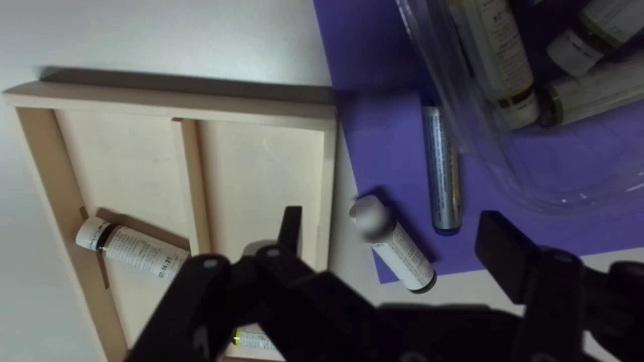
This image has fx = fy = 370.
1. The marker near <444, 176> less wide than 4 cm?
yes
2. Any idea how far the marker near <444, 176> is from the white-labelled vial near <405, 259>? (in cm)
6.0 cm
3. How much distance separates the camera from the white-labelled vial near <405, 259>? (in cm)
24.1 cm
